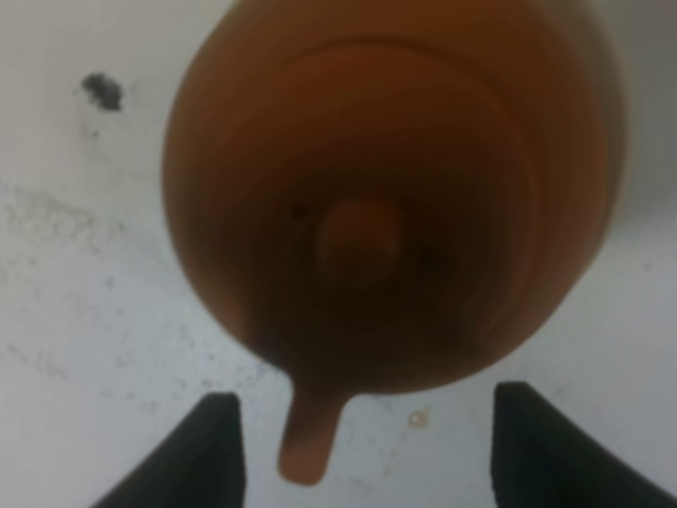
How far is the spot at pixel (20,398) from where the picture was taken in centimetres? A rough figure will do. Say it as you would aloud.
Answer: Twenty-one centimetres
Given 30 centimetres, is the spot at pixel (638,203) nearer the camera than that?
Answer: Yes
Give me the depth of the spot at pixel (198,431). In centimetres, please. A rough figure will do. Say it as you would aloud.
Answer: Ten centimetres
How far into the scene is the spot at pixel (65,267), counting from the camera in centimetres? A rough figure will do. Say it as you would aloud.
Answer: Nineteen centimetres
the depth at the spot at pixel (570,291) in centimetres? A rough figure will do. Say it as you would aloud.
Answer: Seventeen centimetres
Has the spot at pixel (571,467) got more than 10 centimetres of space between it and the camera?
Answer: No
Could you estimate how far the spot at pixel (635,152) is from the camera in centimetres? A rough figure will do. Say it as you would aloud.
Answer: Sixteen centimetres
